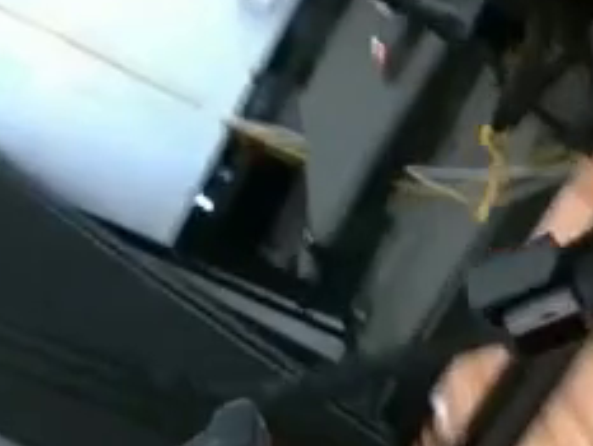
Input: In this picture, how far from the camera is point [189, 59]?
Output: About 125.7 in.
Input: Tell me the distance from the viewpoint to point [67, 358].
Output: It's roughly 25.1 in from the lens.
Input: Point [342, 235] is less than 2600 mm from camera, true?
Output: yes
